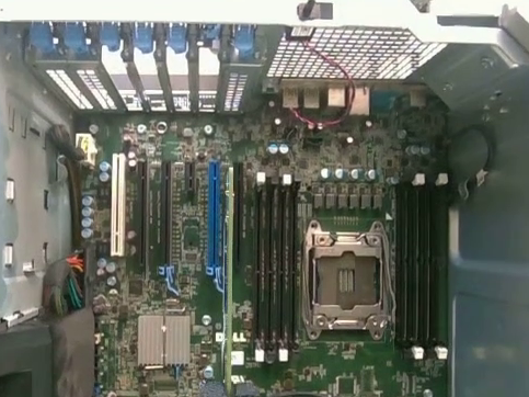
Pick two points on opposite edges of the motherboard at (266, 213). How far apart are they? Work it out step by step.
True span ≈ 24.5 cm
Opposite edges: (260, 111), (279, 392)
Apparent span = √((279 - 260)² + (392 - 111)²) = 282 px
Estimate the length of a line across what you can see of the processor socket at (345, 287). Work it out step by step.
True span ≈ 8.3 cm
Opposite edges: (345, 233), (345, 329)
Apparent span = 329 - 233 = 96 px
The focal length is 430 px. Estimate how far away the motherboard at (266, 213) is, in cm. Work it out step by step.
Distance from the camera = focal length · true span / apparent span = 430 · 24.5 / 282 = 37.4 cm
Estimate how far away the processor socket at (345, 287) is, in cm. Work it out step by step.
Distance from the camera = focal length · true span / apparent span = 430 · 8.3 / 96 = 37.2 cm
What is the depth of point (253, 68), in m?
0.275
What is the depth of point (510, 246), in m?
0.305
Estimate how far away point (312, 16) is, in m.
0.228
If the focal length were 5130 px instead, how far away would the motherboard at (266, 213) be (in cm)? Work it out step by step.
Distance from the camera = focal length · true span / apparent span = 5130 · 24.5 / 282 = 445.7 cm
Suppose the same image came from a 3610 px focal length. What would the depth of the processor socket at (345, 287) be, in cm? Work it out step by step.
Distance from the camera = focal length · true span / apparent span = 3610 · 8.3 / 96 = 312.1 cm
